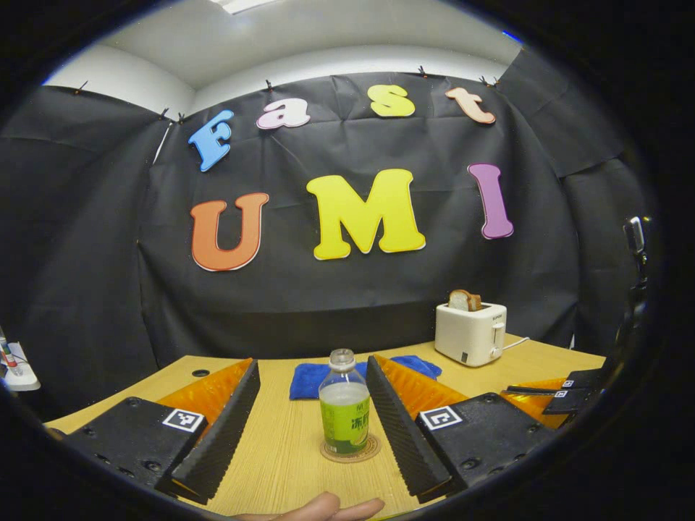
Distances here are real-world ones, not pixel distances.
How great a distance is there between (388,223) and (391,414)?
1.936 feet

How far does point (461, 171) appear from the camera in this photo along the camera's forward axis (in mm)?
669

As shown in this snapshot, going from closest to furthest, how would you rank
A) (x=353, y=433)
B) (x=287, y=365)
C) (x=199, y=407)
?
(x=199, y=407) < (x=353, y=433) < (x=287, y=365)

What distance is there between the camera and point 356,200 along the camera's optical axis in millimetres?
633

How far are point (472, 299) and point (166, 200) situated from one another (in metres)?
1.043

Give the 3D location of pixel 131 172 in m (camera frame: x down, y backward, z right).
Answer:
(-0.398, -0.511, -0.798)

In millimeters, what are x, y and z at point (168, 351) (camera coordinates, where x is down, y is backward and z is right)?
(375, -568, -621)

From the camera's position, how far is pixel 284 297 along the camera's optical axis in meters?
0.605

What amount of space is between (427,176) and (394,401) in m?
0.723

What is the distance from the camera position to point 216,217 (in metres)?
0.628

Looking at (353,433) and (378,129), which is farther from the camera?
(378,129)

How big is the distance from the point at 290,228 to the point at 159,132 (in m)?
0.875

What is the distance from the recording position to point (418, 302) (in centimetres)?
63.0

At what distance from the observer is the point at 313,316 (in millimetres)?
607

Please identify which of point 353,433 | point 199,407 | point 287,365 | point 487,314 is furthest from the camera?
point 287,365

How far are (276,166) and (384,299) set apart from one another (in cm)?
57.2

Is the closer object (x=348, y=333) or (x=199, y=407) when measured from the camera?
(x=199, y=407)

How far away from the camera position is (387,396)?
0.328 ft

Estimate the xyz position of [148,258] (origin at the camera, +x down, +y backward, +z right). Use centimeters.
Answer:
(-1.0, -57.2, -68.0)

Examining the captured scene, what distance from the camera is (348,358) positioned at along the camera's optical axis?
0.216 m

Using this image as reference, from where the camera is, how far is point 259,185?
0.652 m

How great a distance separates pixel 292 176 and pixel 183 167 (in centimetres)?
47.1
